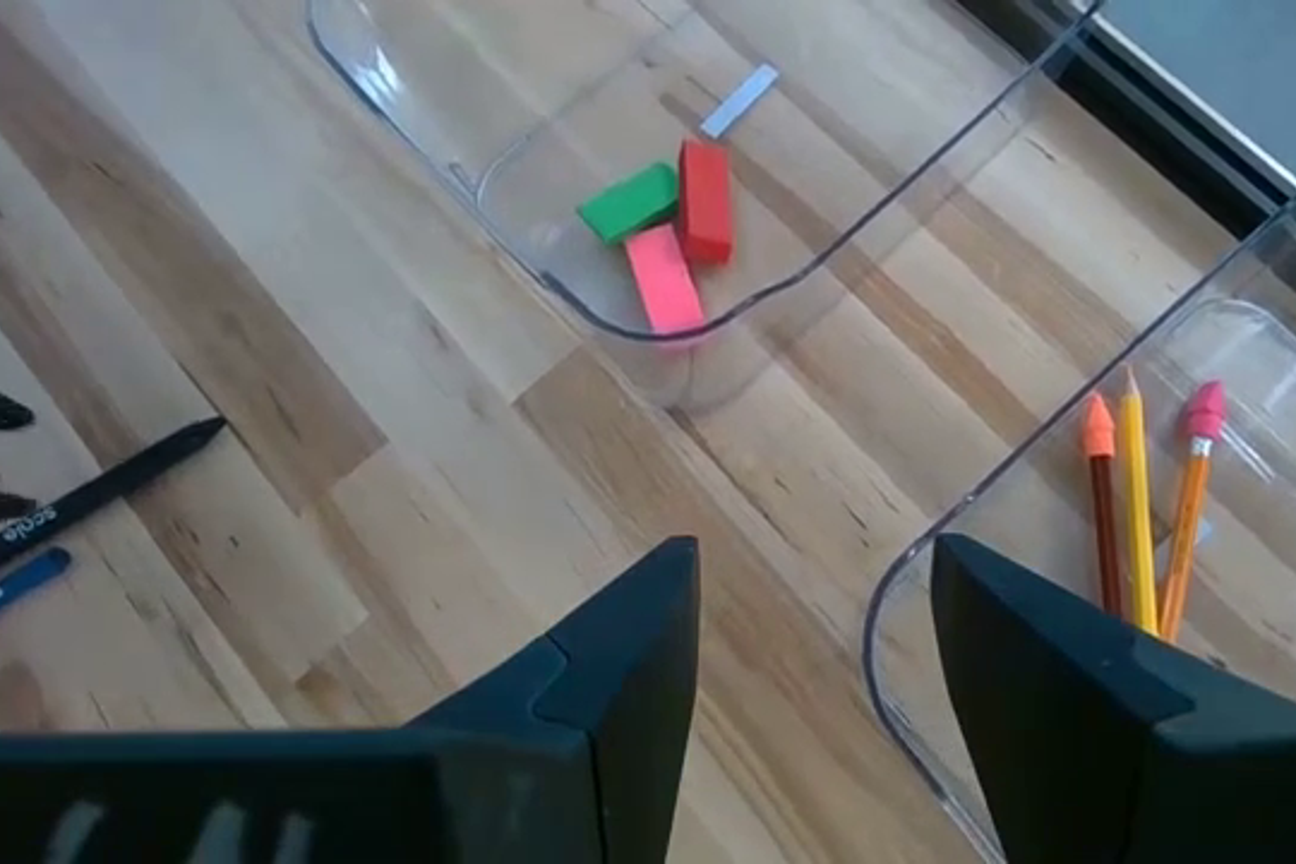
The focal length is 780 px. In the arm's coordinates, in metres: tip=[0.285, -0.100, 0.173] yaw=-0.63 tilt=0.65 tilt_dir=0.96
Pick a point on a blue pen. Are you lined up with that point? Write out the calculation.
Blue pen: at (46, 567)
Spot straight below the gripper: (788, 633)
Error right in the image ≈ -0.274 m
Error up in the image ≈ 0.022 m
Image right, in the arm's axes = (cos(yaw), sin(yaw)) = (cos(-0.63), sin(-0.63)) = (0.808, -0.589)
Image up, in the arm's axes = (-sin(yaw), cos(yaw)) = (0.589, 0.808)
Move = error right · image right + error up · image up = -0.274 · (0.808, -0.589) + 0.022 · (0.589, 0.808) = (-0.208, 0.179) m
Target = tip + move = (0.285, -0.100) + (-0.208, 0.179) = (0.077, 0.079) m
Distance to move = √((-0.208)² + 0.179²) = 0.274 m
Lined up (within 0.02 m)? 0.274 ≥ 0.02, so no
